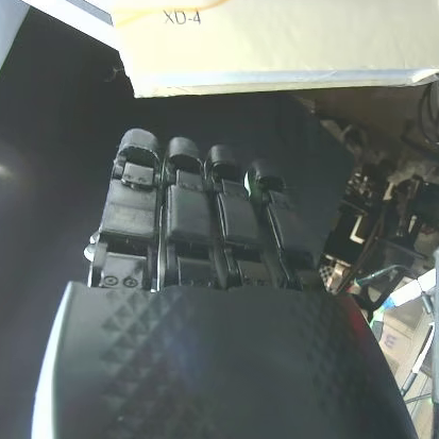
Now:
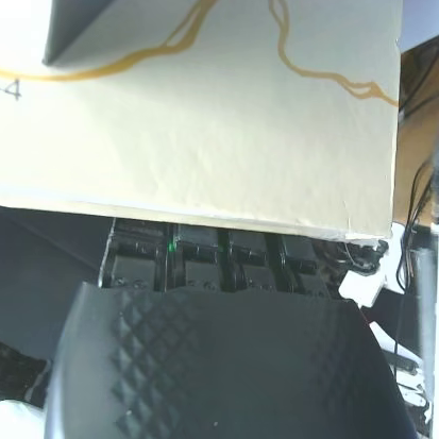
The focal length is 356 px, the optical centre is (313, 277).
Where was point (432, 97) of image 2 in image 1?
out of view
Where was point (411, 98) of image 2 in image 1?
out of view
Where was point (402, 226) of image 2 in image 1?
out of view
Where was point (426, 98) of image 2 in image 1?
out of view
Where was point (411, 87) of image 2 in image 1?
out of view
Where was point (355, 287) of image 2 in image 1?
out of view
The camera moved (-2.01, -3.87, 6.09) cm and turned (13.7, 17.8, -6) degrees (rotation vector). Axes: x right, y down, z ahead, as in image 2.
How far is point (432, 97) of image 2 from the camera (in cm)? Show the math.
Match in image 1: out of view, so can't triangulate
Depth by eye ≈ 71.9 cm
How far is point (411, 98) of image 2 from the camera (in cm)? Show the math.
Match in image 1: out of view, so can't triangulate
Depth by eye ≈ 76.9 cm
